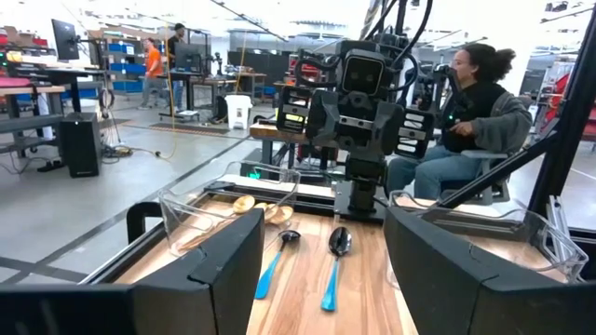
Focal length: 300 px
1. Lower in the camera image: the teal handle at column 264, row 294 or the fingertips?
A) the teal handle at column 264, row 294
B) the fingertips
A
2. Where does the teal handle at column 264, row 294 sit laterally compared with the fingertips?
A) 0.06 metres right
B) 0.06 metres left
B
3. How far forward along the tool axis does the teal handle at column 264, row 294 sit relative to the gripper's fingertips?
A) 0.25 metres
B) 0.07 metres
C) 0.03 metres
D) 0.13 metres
A
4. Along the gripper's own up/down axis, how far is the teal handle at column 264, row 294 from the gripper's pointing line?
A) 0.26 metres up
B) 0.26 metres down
B
